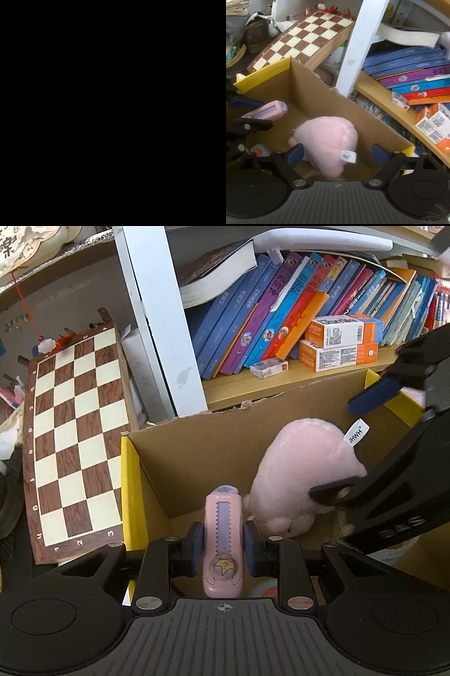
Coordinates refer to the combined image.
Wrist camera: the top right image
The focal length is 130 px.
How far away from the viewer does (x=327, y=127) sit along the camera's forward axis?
5.96 inches

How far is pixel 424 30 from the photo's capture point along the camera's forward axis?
0.548 ft

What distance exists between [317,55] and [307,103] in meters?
0.11

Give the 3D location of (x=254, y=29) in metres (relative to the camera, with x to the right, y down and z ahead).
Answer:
(-0.215, -0.216, 0.229)

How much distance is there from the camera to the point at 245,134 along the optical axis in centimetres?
10.3

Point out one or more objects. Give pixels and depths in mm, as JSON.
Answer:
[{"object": "pink plush toy", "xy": [327, 138], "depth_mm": 142}]

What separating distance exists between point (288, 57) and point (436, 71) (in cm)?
31.6

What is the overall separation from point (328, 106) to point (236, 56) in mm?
313

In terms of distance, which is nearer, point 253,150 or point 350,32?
point 253,150

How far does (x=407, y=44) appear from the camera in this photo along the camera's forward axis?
0.667 ft

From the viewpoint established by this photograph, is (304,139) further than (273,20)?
No

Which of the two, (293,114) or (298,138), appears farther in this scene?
(293,114)

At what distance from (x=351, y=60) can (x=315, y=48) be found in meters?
0.08

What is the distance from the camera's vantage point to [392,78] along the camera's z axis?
310mm

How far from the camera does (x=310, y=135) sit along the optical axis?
15.1 cm

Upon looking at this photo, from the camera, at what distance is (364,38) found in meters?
0.21

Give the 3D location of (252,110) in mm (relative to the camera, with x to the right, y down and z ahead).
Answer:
(-119, -3, 151)

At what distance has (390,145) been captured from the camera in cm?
16.2
